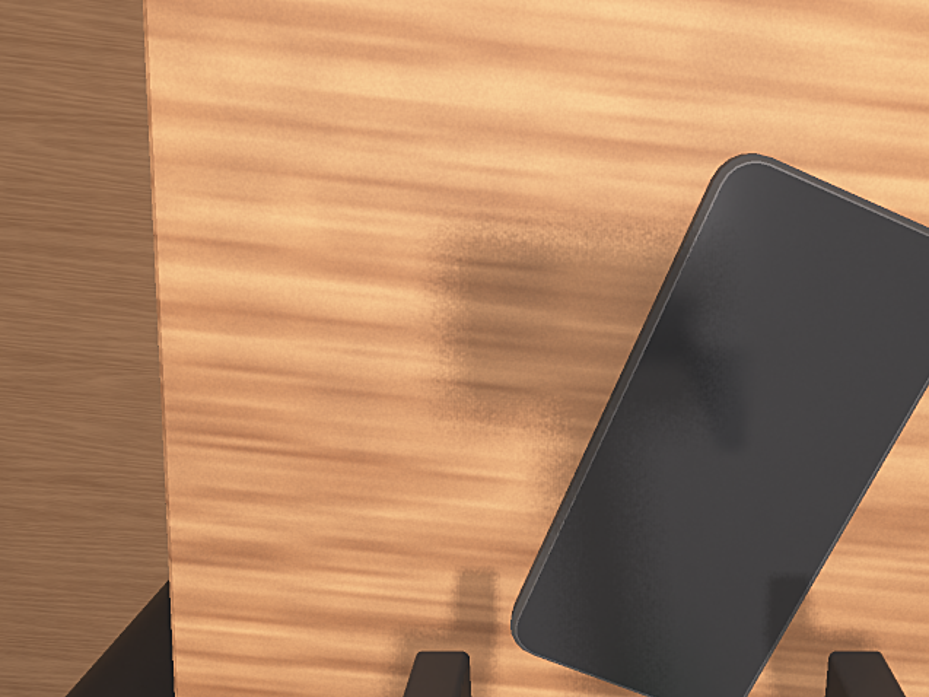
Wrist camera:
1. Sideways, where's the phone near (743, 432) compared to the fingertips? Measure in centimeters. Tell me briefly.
Approximately 2.9 cm right.
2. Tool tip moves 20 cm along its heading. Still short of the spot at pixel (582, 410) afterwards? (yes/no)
no
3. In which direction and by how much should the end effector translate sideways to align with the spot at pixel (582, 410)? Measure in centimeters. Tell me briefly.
Around 1.3 cm left.
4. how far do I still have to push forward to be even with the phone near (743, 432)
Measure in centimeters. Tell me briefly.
About 6.6 cm.
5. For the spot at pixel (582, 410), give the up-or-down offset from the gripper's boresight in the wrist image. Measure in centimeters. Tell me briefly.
Should be 3.1 cm up.
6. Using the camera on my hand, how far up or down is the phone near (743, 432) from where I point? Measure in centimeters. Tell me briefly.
2.8 cm up.
